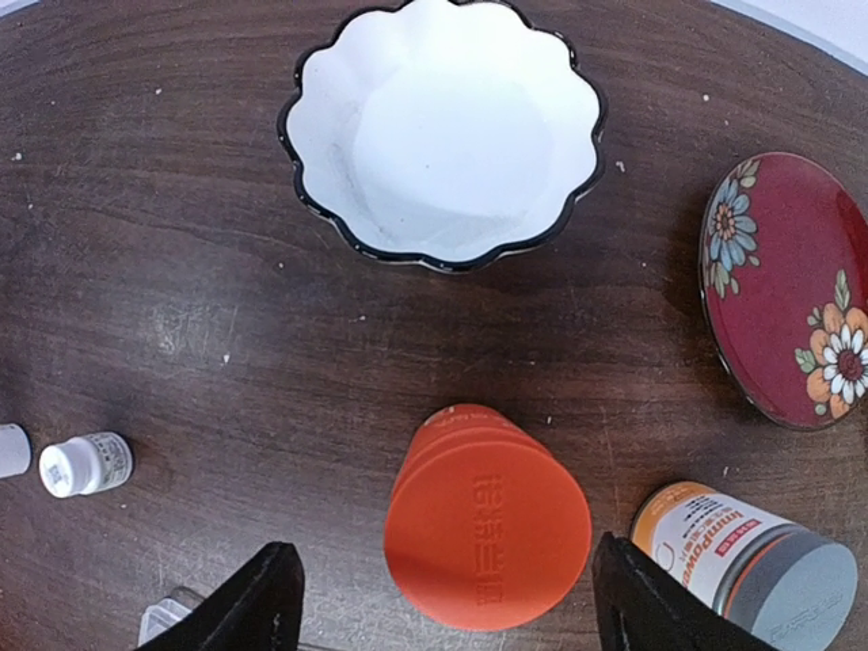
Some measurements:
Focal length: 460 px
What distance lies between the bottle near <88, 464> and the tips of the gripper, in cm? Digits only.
18.8
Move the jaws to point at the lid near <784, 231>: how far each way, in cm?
right by 19.6 and up by 5.1
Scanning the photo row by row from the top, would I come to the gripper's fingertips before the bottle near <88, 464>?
Nope
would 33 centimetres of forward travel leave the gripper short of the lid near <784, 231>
Nope
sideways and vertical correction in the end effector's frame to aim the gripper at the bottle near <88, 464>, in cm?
left by 17.1 and down by 4.3
